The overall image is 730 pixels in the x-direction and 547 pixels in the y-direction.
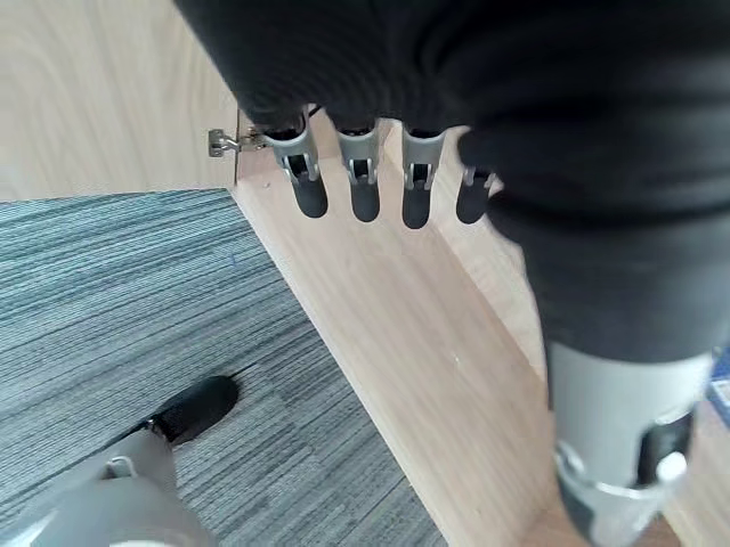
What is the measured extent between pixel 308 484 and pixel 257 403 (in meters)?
0.139

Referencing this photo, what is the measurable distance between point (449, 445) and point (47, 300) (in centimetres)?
61.4

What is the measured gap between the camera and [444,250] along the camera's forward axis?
0.689 m

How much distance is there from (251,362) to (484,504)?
0.416 m

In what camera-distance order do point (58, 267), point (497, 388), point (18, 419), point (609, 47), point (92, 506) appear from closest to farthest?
point (609, 47) < point (92, 506) < point (18, 419) < point (58, 267) < point (497, 388)

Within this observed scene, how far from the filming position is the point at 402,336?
1.947ft

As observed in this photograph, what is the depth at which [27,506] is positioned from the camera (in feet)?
1.340

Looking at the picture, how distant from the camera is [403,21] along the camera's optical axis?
0.175 ft

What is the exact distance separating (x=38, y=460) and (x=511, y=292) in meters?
0.715

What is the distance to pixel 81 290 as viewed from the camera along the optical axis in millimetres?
507

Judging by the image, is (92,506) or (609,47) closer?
(609,47)

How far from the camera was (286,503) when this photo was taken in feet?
1.651

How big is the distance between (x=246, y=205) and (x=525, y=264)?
621mm

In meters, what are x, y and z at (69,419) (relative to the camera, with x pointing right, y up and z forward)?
(-0.387, -0.161, 0.455)

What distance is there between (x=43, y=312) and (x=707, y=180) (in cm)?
65.6

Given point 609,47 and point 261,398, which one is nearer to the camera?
point 609,47

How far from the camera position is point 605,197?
0.163ft

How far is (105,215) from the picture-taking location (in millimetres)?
550

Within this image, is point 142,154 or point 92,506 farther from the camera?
point 142,154

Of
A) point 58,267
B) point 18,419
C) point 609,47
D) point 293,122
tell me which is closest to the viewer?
point 609,47

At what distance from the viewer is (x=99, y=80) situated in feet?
1.200

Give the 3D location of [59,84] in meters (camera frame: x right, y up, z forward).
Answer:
(-0.313, 0.209, 0.354)

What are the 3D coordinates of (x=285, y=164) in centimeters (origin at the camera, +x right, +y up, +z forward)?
(-3.4, 5.0, 13.8)
